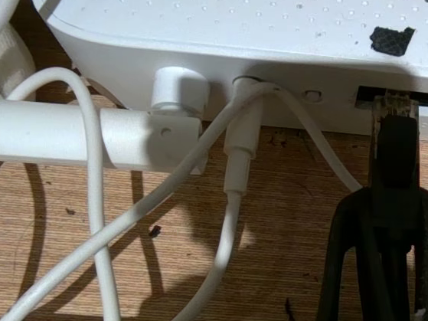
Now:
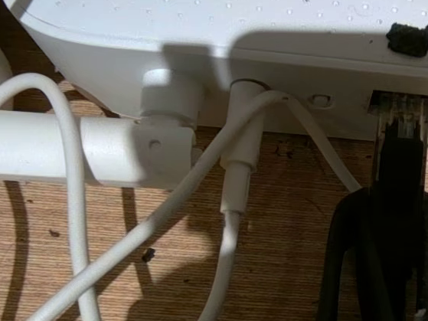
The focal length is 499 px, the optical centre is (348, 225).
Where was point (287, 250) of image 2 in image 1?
[281, 229]
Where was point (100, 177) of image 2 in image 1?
[117, 161]
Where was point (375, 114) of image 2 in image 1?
[364, 109]
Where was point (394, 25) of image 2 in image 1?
[377, 29]
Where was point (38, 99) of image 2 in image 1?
[57, 93]
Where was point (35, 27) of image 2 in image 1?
[60, 28]
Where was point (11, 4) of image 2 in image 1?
[40, 7]
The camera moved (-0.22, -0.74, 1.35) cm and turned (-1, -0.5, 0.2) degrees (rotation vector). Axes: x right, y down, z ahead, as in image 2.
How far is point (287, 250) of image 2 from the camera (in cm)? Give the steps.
In image 1: (281, 229)
Lens distortion: small
Without the rotation = (281, 229) rotated by (1, 0.5, -0.2) degrees = (285, 221)
Shift in y = 221 - 250 = -29 px
Pixels from centre = 221 - 225 = -4 px
Depth = (focal length * move down - pixels from centre * move ahead) / shift = (499 * (-0.74) - (-4) * 1.35) / (-29) = (-369.26 - (-5.4)) / (-29) = -363.86 / (-29) = 12.5 cm
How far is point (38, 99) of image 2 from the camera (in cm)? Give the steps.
In image 1: (57, 93)
Lens distortion: small
Without the rotation = (57, 93) rotated by (1, 0.5, -0.2) degrees = (61, 85)
Shift in x = 61 - 38 = 23 px
Pixels from centre = 61 - 348 = -287 px
Depth = (focal length * move right - pixels from centre * move ahead) / shift = (499 * (-0.22) - (-287) * 1.35) / 23 = (-109.78 - (-387.45)) / 23 = 277.67 / 23 = 12.1 cm
